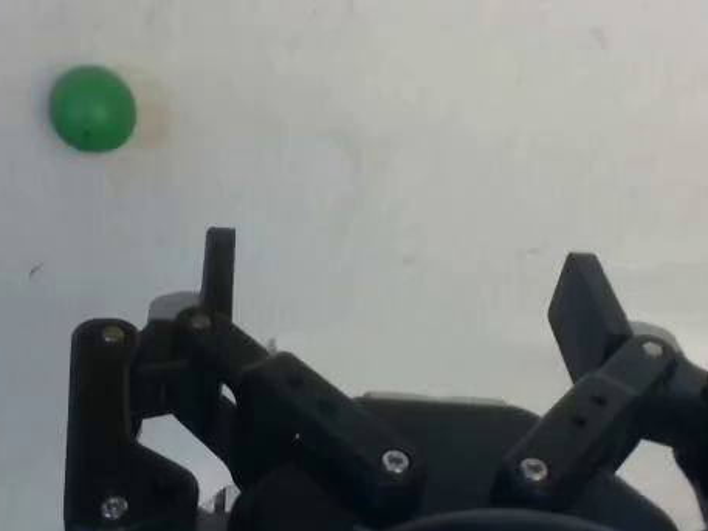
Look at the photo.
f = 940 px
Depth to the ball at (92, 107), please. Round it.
47 centimeters
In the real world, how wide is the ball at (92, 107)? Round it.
4 centimeters
